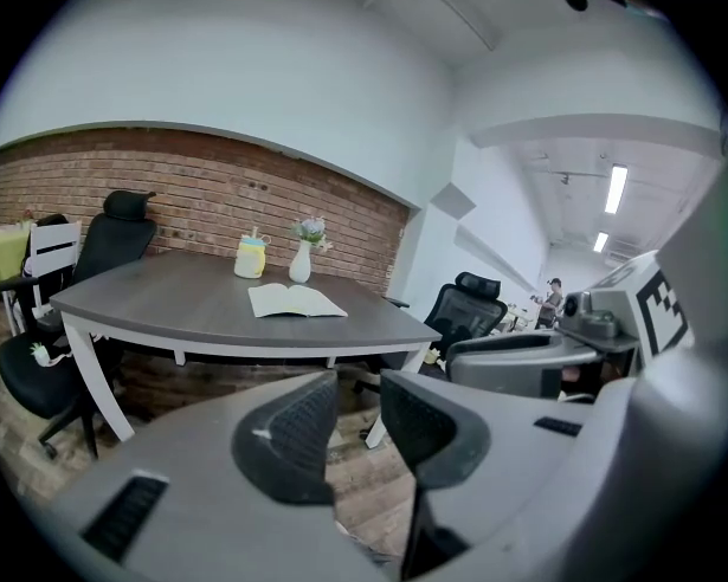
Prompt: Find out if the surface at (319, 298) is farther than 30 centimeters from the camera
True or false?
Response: True

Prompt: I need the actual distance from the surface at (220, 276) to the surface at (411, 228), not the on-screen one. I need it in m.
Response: It's about 1.262 meters.

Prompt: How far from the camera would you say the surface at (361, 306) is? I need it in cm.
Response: The camera is 73.2 centimeters from the surface at (361, 306).

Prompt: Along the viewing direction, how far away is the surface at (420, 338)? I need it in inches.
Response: Its depth is about 23.4 inches.

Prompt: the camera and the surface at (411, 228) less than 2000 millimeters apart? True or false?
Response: True

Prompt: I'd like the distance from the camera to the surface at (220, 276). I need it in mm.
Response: Looks like 567 millimeters.

